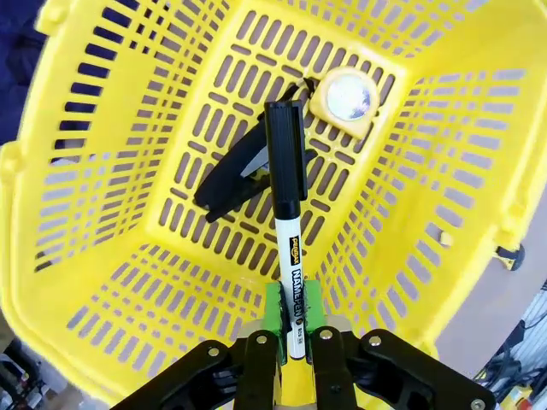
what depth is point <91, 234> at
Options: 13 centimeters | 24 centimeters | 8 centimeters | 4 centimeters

24 centimeters

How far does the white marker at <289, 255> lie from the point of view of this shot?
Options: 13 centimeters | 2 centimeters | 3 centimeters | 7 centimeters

13 centimeters

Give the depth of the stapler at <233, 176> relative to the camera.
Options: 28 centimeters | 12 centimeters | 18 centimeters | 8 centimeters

28 centimeters

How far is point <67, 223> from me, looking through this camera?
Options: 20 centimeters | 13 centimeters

20 centimeters

